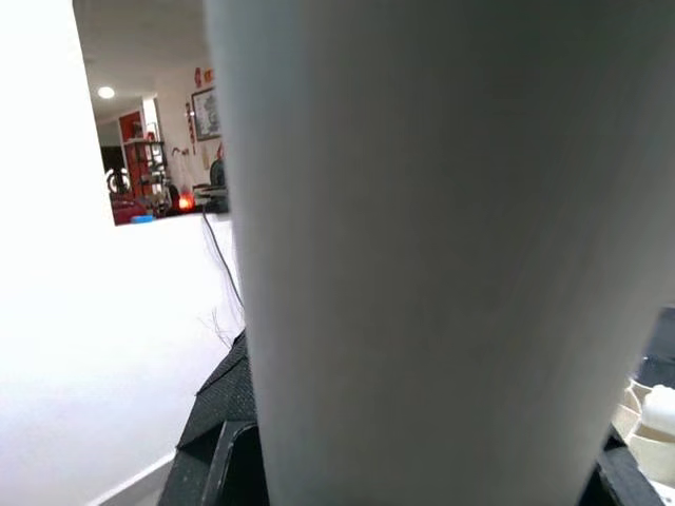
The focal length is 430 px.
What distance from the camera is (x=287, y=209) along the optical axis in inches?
2.10

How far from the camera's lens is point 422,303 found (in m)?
0.05

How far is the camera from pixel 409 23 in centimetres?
4.4

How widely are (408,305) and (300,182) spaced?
0.065 feet

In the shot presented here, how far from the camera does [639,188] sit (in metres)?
0.05

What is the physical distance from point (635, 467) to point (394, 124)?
2.44 inches

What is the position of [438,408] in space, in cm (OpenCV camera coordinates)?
(1.3, 2.1, 5.5)

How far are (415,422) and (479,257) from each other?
0.02 metres

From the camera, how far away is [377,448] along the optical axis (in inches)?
2.28

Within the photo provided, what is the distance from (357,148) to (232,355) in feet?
0.19

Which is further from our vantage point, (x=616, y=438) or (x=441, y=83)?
(x=616, y=438)

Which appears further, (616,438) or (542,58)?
(616,438)

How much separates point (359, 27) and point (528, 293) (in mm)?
36

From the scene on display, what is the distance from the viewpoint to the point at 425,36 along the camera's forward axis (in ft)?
0.14

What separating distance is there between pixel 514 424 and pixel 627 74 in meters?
0.04

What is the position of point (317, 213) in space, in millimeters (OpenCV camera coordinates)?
(-2, -4, 52)

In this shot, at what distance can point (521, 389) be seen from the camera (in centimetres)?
5.4

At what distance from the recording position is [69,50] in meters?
1.02

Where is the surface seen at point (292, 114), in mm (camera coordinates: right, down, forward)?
(-5, -16, 50)

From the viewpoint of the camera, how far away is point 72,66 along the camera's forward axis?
1.03m
